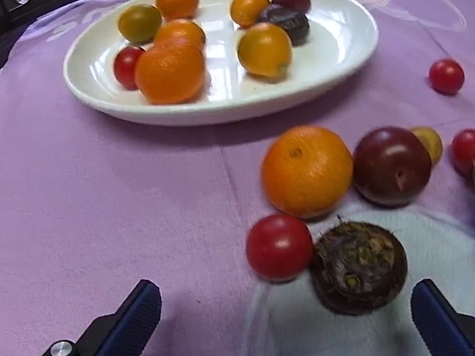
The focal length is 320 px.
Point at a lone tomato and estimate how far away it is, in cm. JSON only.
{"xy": [446, 76], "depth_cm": 21.5}
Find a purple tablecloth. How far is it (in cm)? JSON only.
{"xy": [31, 219], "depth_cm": 14.6}
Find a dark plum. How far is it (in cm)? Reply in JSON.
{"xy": [391, 166], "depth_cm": 14.1}
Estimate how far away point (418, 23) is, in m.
0.291
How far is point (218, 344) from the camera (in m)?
0.121
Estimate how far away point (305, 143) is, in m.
0.140
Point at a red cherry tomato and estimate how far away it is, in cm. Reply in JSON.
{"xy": [279, 248], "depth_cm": 12.3}
